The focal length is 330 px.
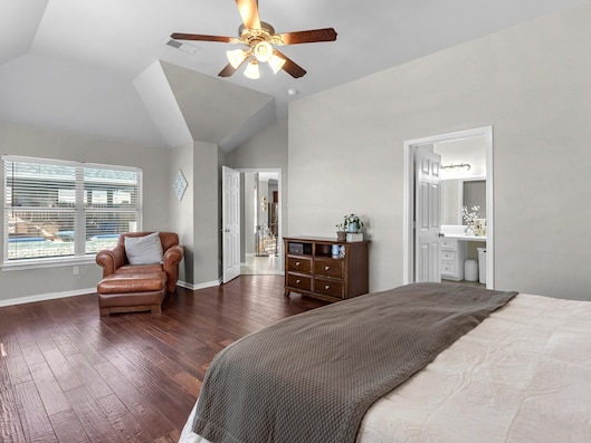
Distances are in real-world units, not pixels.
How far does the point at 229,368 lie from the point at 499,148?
329cm

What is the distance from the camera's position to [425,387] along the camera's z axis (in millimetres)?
1057

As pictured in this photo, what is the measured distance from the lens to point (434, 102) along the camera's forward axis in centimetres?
375

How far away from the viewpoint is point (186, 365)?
105 inches

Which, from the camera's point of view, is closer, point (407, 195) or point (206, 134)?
point (407, 195)

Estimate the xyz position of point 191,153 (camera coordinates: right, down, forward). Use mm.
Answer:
(-1676, -1100, 5272)

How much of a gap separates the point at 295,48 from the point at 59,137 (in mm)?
3616

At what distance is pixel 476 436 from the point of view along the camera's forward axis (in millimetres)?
827

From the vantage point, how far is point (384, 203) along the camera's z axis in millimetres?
4240

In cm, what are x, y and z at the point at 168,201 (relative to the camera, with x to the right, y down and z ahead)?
(-227, -36, 586)

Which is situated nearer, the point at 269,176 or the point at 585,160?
the point at 585,160

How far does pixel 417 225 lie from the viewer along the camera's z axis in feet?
13.5

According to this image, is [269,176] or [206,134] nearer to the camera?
[206,134]

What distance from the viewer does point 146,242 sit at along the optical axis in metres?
4.83

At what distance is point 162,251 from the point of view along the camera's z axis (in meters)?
4.98

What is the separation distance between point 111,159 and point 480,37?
5191mm

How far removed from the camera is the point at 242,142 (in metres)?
6.42

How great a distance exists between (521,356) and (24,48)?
194 inches

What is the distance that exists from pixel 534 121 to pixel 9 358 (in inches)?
199

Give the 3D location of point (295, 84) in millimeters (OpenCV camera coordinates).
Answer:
(-5, -1925, 4592)

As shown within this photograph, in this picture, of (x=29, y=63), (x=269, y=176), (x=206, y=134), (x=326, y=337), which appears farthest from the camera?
(x=269, y=176)

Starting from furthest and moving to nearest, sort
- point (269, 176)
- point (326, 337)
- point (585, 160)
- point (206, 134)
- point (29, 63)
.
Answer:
point (269, 176), point (206, 134), point (29, 63), point (585, 160), point (326, 337)

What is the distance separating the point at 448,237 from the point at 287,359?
508 centimetres
